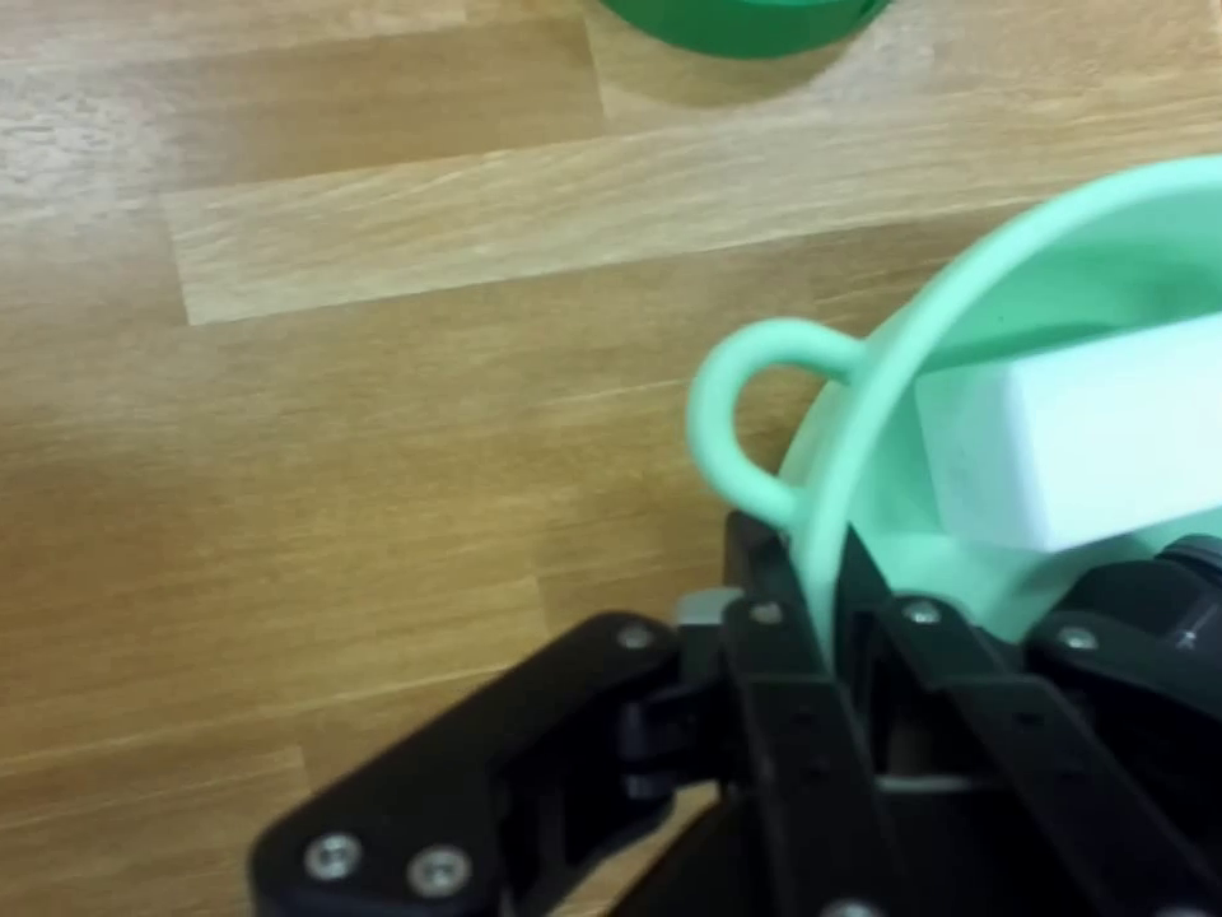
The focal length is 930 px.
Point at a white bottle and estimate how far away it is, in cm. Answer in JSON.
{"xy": [1099, 437], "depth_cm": 17.0}
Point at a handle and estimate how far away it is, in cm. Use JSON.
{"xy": [782, 341], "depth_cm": 15.9}
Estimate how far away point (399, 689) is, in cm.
19.5
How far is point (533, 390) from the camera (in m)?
0.20
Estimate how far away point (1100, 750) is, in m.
0.09
